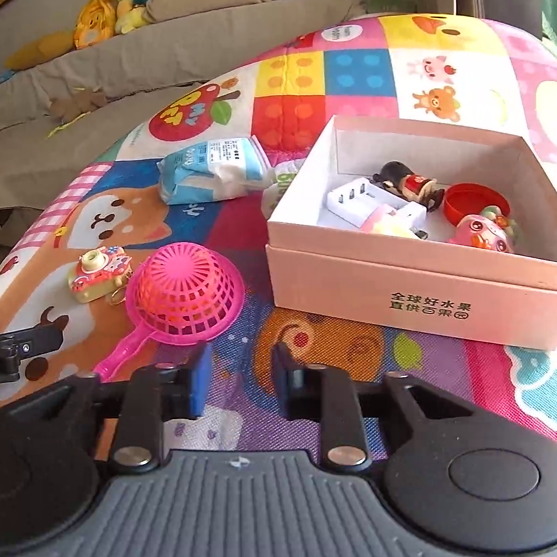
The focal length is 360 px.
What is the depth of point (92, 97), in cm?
128.7
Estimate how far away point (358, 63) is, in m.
0.446
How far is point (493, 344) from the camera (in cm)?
18.3
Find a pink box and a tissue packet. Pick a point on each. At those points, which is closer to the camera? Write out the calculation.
Pink box: at (331, 269), depth ≈ 20.0 cm
Tissue packet: at (217, 170), depth ≈ 34.2 cm
Comparison: 20.0 < 34.2
Closer to the camera: pink box
